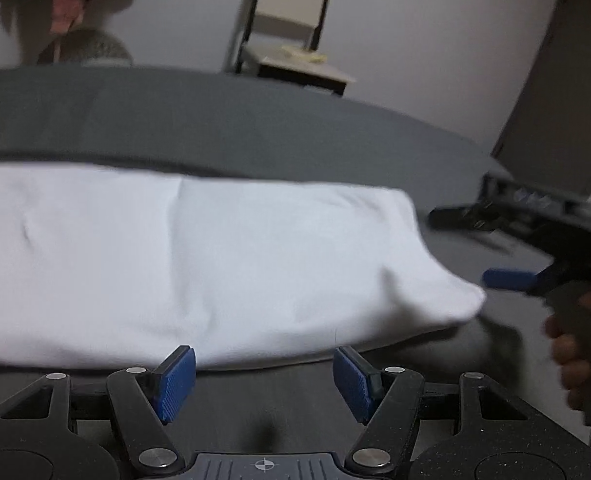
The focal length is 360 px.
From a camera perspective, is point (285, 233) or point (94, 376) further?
point (285, 233)

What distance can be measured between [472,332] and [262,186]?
0.696ft

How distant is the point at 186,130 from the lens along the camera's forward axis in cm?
37.7

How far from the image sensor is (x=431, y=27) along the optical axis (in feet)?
5.645

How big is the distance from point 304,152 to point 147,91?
0.244m

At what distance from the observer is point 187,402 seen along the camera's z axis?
16.6 centimetres

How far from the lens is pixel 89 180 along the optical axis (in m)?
0.234

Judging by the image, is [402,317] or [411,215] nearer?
[402,317]

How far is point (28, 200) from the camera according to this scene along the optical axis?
0.204m

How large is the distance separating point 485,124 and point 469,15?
827mm

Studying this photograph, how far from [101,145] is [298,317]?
247 millimetres

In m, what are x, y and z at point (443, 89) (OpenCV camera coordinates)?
(0.931, -0.937, 2.015)

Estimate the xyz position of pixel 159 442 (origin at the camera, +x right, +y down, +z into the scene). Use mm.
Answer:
(-27, 41, 63)

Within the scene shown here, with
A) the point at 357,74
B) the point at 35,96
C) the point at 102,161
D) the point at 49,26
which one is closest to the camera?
the point at 102,161

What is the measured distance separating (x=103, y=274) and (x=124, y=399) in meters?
0.124

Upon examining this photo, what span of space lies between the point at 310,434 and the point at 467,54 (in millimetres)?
2379

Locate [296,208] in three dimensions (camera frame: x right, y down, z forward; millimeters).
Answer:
(1, -26, 297)

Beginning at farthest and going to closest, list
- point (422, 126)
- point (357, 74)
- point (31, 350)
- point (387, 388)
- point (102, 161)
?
point (357, 74), point (422, 126), point (102, 161), point (31, 350), point (387, 388)

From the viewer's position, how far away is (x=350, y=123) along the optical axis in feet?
1.950

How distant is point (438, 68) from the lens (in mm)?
1905

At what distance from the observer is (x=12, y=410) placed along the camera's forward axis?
59 mm

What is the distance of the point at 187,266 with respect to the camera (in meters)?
0.211

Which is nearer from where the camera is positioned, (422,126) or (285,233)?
(285,233)
